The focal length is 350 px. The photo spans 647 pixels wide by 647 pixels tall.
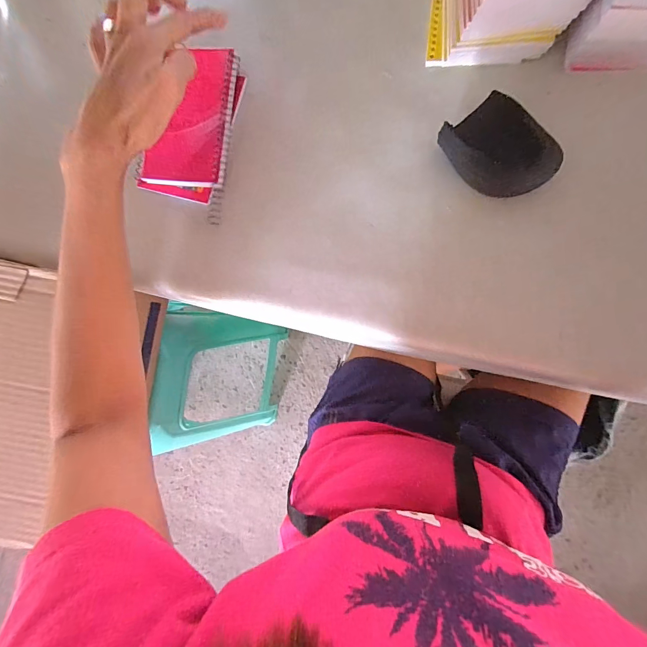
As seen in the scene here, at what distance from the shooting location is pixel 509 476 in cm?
41.7

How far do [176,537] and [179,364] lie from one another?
85.1 cm

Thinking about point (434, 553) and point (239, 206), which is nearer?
point (434, 553)

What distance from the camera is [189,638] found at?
16.1 centimetres

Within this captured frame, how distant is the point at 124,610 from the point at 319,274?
256 mm

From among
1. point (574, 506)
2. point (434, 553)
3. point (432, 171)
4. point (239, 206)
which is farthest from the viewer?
point (574, 506)

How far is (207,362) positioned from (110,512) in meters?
1.00

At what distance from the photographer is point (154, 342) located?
0.59 meters

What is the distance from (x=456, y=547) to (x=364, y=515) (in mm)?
67

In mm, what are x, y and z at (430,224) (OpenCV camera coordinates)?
(94, -87, 312)

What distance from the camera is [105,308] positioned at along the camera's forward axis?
0.896 ft

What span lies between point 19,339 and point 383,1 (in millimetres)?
471

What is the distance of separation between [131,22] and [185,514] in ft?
4.23

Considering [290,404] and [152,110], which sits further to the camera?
[290,404]

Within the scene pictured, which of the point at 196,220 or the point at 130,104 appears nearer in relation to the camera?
the point at 130,104

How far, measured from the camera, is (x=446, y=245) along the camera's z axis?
1.022ft

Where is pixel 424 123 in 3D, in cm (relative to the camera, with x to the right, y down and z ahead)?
(8.9, -17.7, 31.4)

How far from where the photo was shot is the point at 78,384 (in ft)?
0.87

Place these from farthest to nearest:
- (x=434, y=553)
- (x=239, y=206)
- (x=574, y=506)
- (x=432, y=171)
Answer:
(x=574, y=506), (x=239, y=206), (x=432, y=171), (x=434, y=553)

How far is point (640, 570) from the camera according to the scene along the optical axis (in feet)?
2.98

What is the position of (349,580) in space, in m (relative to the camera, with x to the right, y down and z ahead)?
(0.015, 0.154, 0.212)

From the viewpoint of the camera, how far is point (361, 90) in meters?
0.33

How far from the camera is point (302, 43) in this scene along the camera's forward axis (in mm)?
346
